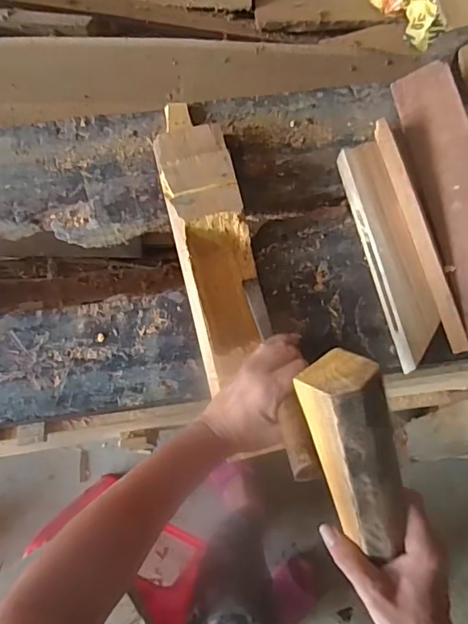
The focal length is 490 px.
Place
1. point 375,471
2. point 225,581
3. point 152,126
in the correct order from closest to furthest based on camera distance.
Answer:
1. point 375,471
2. point 152,126
3. point 225,581

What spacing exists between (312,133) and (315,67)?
0.495 m

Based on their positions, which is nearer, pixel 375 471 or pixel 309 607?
pixel 375 471

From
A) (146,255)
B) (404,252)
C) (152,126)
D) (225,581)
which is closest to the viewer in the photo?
(404,252)

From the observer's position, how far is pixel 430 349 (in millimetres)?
573

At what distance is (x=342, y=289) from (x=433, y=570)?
1.065 feet

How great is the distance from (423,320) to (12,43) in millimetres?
917

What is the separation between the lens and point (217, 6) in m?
1.250

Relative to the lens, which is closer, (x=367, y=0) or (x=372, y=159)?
(x=372, y=159)

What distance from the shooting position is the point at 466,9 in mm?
675

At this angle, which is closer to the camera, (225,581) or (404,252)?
(404,252)

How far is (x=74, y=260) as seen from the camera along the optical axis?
1101 millimetres

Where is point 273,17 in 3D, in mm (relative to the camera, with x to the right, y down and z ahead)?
(100, -757, 1269)

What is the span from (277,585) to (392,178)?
3.107ft

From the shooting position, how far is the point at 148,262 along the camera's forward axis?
110.5 cm

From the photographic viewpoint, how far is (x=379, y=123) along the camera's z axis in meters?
0.602

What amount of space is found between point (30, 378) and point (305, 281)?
34.9 cm

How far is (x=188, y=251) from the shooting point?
57.6 centimetres

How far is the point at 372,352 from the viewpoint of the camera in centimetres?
58.3

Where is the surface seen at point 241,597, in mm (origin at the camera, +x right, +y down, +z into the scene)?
(11, 429, 742)

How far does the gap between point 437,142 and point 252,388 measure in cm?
39.7

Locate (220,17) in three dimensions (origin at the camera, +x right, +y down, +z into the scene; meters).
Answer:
(-0.034, -0.750, 1.258)

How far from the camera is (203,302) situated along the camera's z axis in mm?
561
